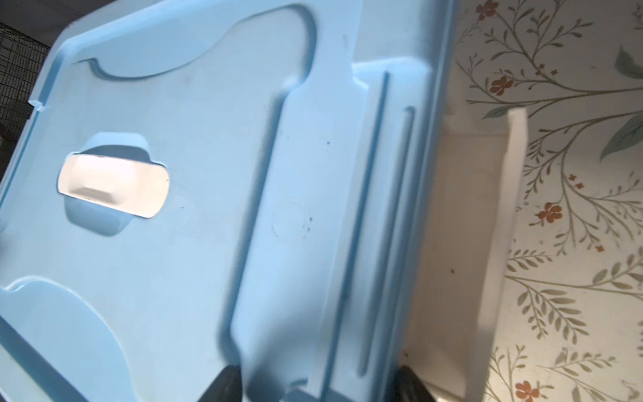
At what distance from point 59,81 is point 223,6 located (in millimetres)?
183

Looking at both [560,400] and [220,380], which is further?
[560,400]

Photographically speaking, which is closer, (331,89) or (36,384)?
(331,89)

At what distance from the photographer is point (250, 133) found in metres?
0.118

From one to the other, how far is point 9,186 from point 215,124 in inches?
8.89

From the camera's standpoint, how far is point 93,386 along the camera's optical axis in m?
0.128

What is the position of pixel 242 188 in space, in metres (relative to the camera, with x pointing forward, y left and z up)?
(0.113, 0.030, 0.004)

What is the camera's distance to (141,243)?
135 mm

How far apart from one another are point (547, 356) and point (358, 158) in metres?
0.198

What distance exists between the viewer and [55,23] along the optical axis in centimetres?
48.2

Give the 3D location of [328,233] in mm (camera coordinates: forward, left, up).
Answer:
(91, -2, -9)

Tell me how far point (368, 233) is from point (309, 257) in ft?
0.069

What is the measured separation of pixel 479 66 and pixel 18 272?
37.7cm

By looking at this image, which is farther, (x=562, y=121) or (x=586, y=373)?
(x=562, y=121)

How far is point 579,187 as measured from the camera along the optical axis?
0.201 m

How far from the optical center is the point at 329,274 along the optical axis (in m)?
0.087

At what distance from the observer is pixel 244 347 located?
0.314ft

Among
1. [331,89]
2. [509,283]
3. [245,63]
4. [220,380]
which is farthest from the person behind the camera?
[509,283]

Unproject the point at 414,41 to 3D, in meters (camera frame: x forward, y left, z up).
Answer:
(0.089, -0.027, 0.044)

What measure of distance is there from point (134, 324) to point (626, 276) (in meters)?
0.265

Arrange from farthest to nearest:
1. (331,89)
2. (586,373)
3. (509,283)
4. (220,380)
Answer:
(509,283)
(586,373)
(331,89)
(220,380)

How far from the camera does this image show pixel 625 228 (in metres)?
0.181

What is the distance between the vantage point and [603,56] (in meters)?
0.210
